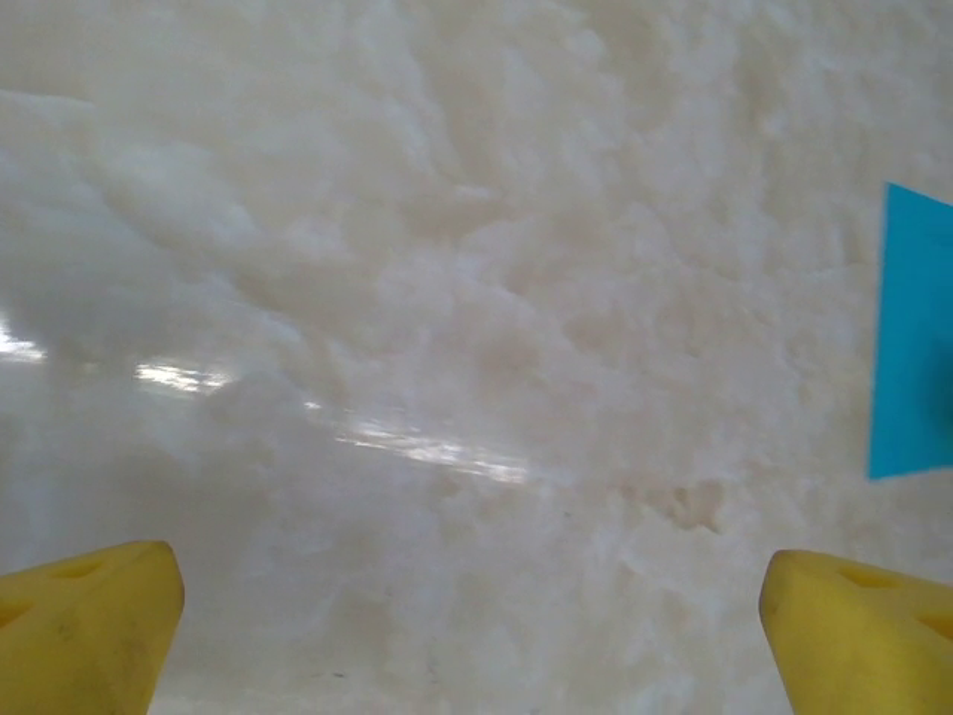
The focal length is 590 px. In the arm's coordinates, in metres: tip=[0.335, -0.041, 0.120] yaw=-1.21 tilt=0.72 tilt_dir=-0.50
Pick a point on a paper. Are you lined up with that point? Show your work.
Paper: at (912, 335)
Going straight down, the gripper lands at: (281, 466)
Gap right in the picture ~ 0.431 m
Gap up in the picture ~ 0.051 m
Picture right, in the arm's axes = (cos(yaw), sin(yaw)) = (cos(-1.21), sin(-1.21)) = (0.353, -0.936)
Picture up, in the arm's axes = (-sin(yaw), cos(yaw)) = (0.936, 0.353)
Move = gap right * picture right + gap up * picture up = 0.431 * (0.353, -0.936) + 0.051 * (0.936, 0.353) = (0.200, -0.385) m
Target = tip + move = (0.335, -0.041) + (0.200, -0.385) = (0.535, -0.426) m
Length of the move = sqrt(0.200**2 + (-0.385)**2) = 0.434 m
Lined up (within 0.02 m)? 0.434 >= 0.02, so no
